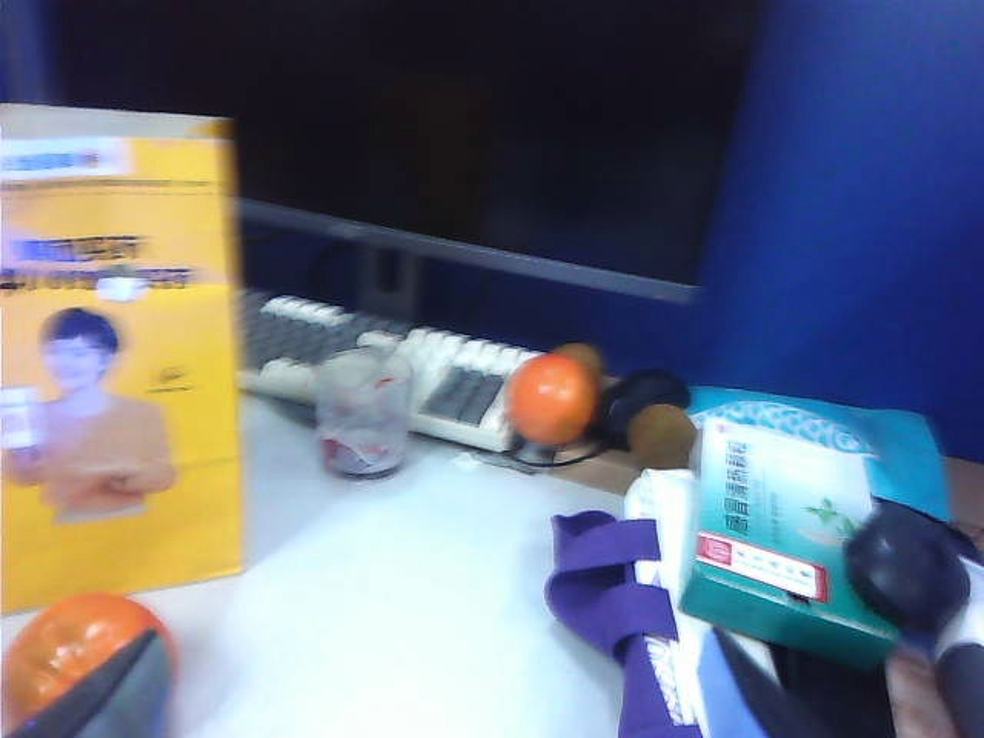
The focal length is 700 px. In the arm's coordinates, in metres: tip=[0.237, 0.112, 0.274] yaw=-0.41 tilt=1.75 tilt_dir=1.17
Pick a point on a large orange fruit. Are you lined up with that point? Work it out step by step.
Large orange fruit: at (69, 654)
Going straight down, the gripper lands: below the image
Offset right in the image ≈ -0.171 m
Offset up in the image ≈ 0.169 m
Image right, in the arm's axes = (cos(yaw), sin(yaw)) = (cos(-0.41), sin(-0.41)) = (0.917, -0.399)
Image up, in the arm's axes = (-sin(yaw), cos(yaw)) = (0.399, 0.917)
Move = offset right · image right + offset up · image up = -0.171 · (0.917, -0.399) + 0.169 · (0.399, 0.917) = (-0.089, 0.223) m
Goal = tip + move = (0.237, 0.112) + (-0.089, 0.223) = (0.148, 0.335) m
Distance to move = √((-0.089)² + 0.223²) = 0.240 m
Lined up (within 0.02 m)? 0.240 ≥ 0.02, so no
